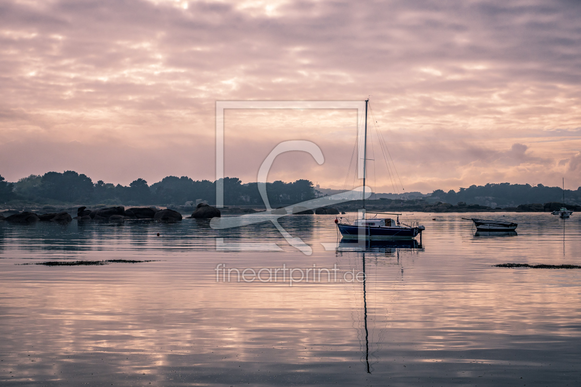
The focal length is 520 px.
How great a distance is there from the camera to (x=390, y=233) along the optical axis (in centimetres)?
6944

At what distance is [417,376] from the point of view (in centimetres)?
1295

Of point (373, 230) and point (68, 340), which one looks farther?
point (373, 230)

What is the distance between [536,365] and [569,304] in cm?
1040

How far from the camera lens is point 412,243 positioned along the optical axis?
65.7m

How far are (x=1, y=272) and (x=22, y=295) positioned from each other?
440 inches

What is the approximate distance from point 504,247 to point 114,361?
176ft

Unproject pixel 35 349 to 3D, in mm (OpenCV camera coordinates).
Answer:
(-7434, 4546, 15242)

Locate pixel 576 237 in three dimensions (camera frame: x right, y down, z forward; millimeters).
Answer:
(39882, 6212, 73062)

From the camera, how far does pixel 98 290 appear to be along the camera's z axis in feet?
86.8

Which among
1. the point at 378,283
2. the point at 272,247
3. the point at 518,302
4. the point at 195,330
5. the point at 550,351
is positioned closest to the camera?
the point at 550,351

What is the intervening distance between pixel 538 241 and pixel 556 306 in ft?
167

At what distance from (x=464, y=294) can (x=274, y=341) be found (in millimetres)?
12777

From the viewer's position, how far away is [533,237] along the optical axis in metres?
78.6

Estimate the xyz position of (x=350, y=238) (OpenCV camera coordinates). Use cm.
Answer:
(828, 630, 7256)

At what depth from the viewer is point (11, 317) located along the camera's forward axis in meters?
19.6

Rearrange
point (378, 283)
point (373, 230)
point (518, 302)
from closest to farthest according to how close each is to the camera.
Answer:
point (518, 302), point (378, 283), point (373, 230)

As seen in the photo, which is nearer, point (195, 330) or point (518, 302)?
point (195, 330)

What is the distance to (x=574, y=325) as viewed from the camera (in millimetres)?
18500

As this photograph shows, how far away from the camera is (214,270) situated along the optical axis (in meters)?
35.8

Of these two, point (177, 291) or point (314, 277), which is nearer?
point (177, 291)

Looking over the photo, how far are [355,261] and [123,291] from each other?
845 inches

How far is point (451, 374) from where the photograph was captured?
13047mm
